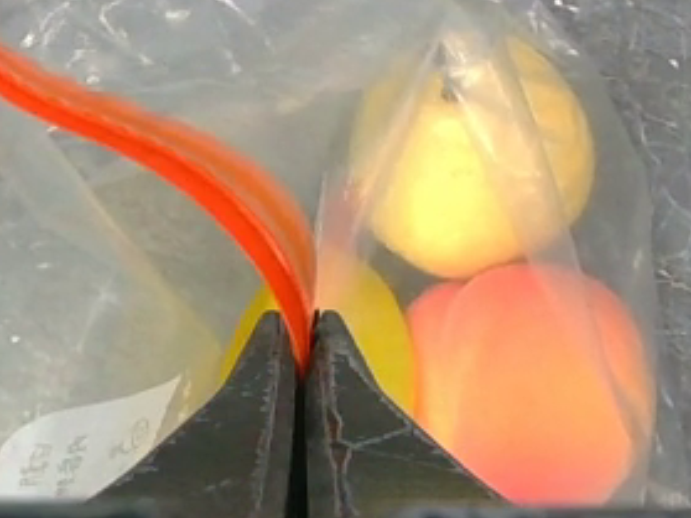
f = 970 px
the yellow fruit at (471, 174) width: 9 centimeters
the yellow fruit at (471, 174) distance from viewpoint: 31 centimeters
depth to the bag at (459, 122): 32 centimeters
the bag at (459, 122) distance from the yellow fruit at (471, 174): 2 centimeters
